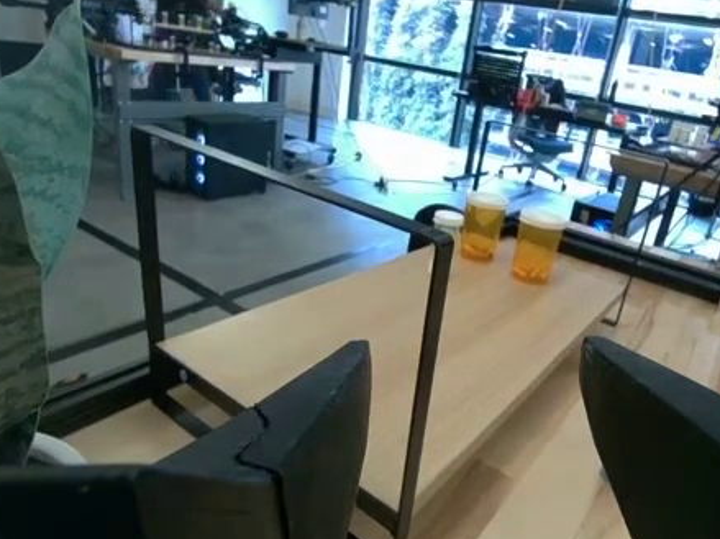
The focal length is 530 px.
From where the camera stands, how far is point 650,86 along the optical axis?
3460mm

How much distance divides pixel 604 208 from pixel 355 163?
2.112 meters

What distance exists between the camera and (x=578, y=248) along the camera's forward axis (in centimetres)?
74.1

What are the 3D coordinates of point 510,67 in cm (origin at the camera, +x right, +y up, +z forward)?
(103.4, 138.5, 353.6)

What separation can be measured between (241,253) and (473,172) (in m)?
1.952

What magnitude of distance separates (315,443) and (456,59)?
14.381ft

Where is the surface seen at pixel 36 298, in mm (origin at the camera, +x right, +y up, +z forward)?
(-75, -7, 134)

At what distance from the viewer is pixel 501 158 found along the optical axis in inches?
153.47

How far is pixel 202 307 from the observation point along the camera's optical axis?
225.7 centimetres

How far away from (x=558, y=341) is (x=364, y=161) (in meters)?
3.871

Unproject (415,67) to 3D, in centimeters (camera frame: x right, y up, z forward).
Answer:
(45.3, 161.9, 423.3)

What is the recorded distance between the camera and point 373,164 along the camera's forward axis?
13.549 feet

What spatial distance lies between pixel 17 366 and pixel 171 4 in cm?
354.3

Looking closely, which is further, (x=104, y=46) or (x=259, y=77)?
(x=259, y=77)

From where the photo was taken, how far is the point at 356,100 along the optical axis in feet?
14.933

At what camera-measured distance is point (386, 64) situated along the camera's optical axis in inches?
171.30

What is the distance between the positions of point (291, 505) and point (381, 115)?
4631 millimetres

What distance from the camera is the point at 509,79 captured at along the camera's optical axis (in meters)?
3.562

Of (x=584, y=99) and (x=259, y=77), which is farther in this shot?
(x=584, y=99)

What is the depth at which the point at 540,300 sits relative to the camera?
1.567 feet

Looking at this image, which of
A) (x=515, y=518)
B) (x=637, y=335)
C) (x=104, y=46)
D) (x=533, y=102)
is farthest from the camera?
(x=533, y=102)

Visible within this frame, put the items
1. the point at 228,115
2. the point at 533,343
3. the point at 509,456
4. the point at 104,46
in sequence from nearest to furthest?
the point at 509,456
the point at 533,343
the point at 104,46
the point at 228,115

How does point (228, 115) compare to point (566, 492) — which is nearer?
point (566, 492)
